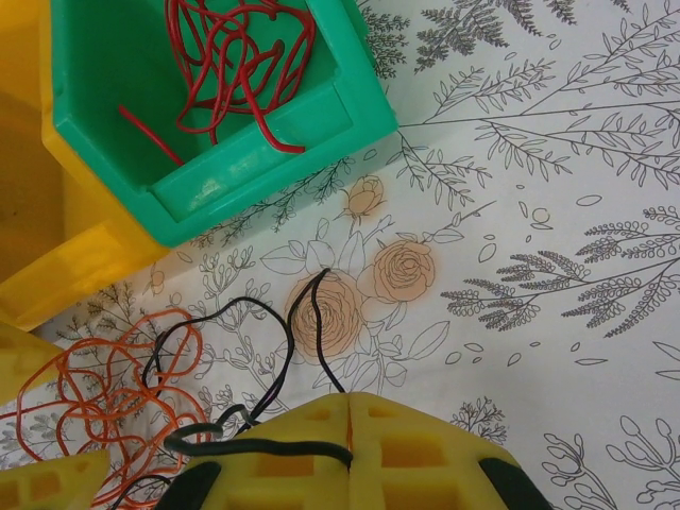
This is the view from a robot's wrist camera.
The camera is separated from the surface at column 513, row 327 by 149 mm.
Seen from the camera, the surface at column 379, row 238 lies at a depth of 180 mm.
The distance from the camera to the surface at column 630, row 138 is 147 mm.
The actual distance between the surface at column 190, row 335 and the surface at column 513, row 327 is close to 155 mm.
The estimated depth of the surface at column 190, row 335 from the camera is 213 mm.
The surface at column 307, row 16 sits 214 mm from the camera.
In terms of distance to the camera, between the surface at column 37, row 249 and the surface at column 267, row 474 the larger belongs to the surface at column 37, row 249.
